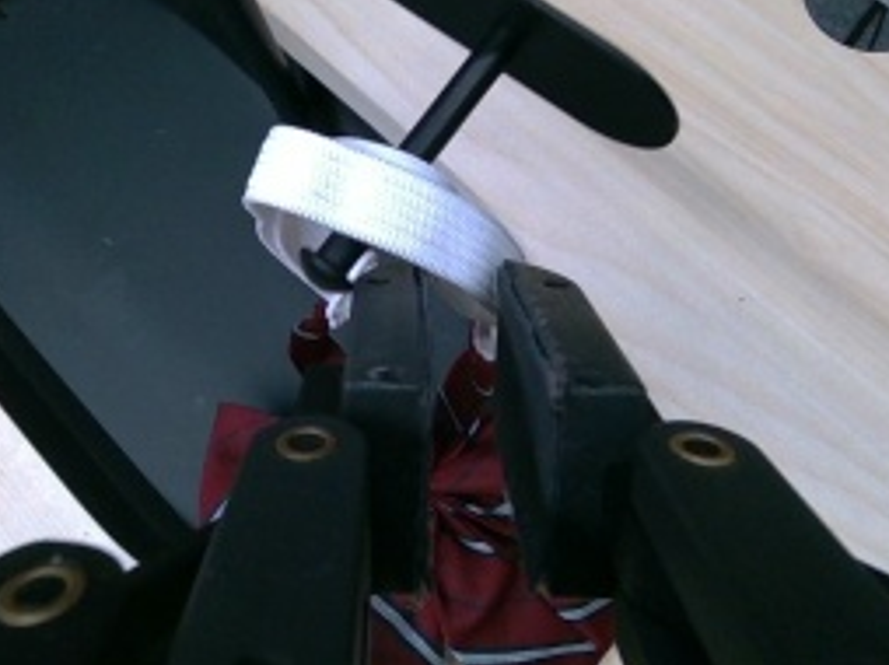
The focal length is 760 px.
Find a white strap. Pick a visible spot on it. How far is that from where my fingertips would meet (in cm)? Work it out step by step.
Where the fingertips would meet: at (443, 309), depth ≈ 11.2 cm
White strap: at (344, 187), depth ≈ 9.0 cm
Ahead = object depth - fingertip depth = 9.0 - 11.2 = -2.2 cm
Right of the fingertips ≈ -1.3 cm
Down from the fingertips ≈ -1.6 cm
Total distance = √(ahead² + right² + down²) = √((-2.2)² + (-1.3)² + (-1.6)²) = 3.0 cm
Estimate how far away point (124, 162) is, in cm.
30.5
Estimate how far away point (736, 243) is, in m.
0.276
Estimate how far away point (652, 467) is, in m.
0.065
